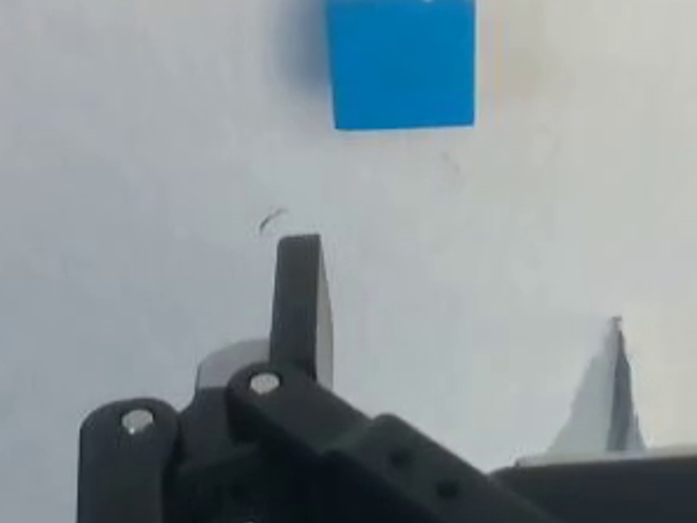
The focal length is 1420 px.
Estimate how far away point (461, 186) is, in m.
0.580
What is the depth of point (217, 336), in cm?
63.3
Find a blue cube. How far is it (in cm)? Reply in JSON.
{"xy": [402, 31], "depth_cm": 48.1}
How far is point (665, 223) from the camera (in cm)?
59.1
